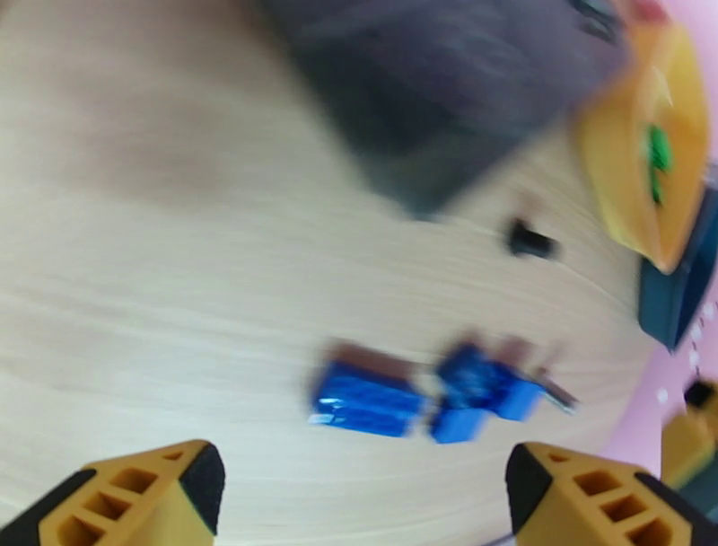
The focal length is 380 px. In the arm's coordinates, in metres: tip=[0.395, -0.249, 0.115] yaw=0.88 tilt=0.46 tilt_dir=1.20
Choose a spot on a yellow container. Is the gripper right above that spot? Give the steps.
Yellow container: pixel (664, 224)
Going straight down, the gripper lands at: (273, 314)
Error right in the picture: about 0.335 m
Error up in the picture: about 0.040 m
Picture right, in the arm's axes = (cos(yaw), sin(yaw)) = (cos(0.88), sin(0.88)) = (0.637, 0.771)
Picture up, in the arm's axes = (-sin(yaw), cos(yaw)) = (-0.771, 0.637)
Move = error right * picture right + error up * picture up = 0.335 * (0.637, 0.771) + 0.040 * (-0.771, 0.637) = (0.183, 0.284) m
Goal = tip + move = (0.395, -0.249) + (0.183, 0.284) = (0.578, 0.035) m
Distance to move = sqrt(0.183^2 + 0.284^2) = 0.338 m
Lined up (within 0.02 m)? 0.338 >= 0.02, so no
